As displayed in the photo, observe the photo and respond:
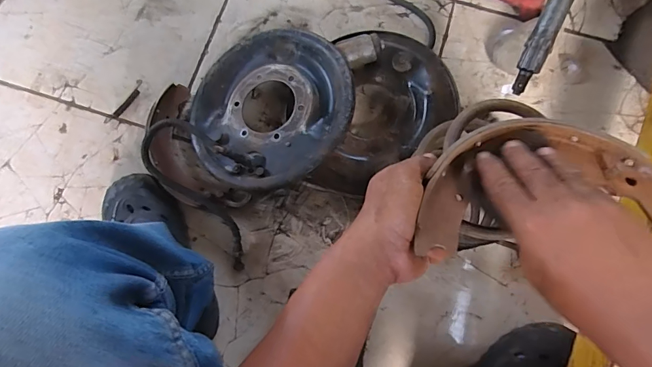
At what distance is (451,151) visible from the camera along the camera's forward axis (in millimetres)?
327

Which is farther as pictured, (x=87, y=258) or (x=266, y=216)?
(x=266, y=216)

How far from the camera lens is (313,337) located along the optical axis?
28.4cm

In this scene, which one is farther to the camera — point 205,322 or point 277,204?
point 277,204

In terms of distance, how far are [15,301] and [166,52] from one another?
24.22 inches

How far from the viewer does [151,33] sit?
706 mm

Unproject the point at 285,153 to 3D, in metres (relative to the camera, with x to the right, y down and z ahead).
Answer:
(-0.063, -0.046, 0.602)

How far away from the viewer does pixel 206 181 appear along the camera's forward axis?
2.135 ft

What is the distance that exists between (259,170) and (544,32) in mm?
403

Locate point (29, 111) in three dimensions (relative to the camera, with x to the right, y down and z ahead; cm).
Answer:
(-51.0, -12.4, 66.1)

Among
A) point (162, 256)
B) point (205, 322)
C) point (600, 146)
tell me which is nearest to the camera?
point (600, 146)

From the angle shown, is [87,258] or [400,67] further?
[400,67]

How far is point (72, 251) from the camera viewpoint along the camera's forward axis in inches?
9.13

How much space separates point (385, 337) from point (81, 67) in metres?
0.686

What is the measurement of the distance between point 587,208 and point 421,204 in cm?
10.5

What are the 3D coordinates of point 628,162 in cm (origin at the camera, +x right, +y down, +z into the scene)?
(25.5, -1.9, 35.5)

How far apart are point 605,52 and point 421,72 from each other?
1.142ft

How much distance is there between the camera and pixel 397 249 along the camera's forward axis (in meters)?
0.309

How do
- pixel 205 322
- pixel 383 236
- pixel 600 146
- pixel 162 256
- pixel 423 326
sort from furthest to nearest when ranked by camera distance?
pixel 423 326
pixel 205 322
pixel 162 256
pixel 600 146
pixel 383 236

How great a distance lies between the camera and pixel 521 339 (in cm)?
60.5

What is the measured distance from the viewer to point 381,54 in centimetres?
64.1

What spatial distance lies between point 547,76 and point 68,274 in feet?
2.508

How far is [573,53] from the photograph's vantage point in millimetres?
731
